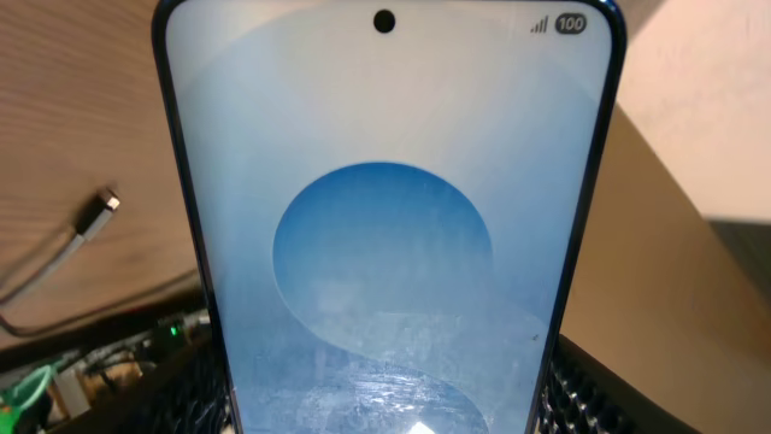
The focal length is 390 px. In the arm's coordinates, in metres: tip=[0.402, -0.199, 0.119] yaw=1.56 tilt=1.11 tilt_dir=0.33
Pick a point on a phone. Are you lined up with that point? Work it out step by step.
Phone: at (389, 122)
Spot straight below the gripper: (384, 356)
Offset right in the picture ~ 0.027 m
Offset up in the picture ~ 0.034 m
Picture right, in the arm's axes = (cos(yaw), sin(yaw)) = (cos(1.56), sin(1.56)) = (0.011, 1.000)
Picture up, in the arm's axes = (-sin(yaw), cos(yaw)) = (-1.000, 0.011)
Move = offset right * picture right + offset up * picture up = 0.027 * (0.011, 1.000) + 0.034 * (-1.000, 0.011) = (-0.034, 0.027) m
Target = tip + move = (0.402, -0.199) + (-0.034, 0.027) = (0.368, -0.172) m
Length of the move = sqrt((-0.034)**2 + 0.027**2) = 0.043 m
Lined up (within 0.02 m)? 0.043 >= 0.02, so no
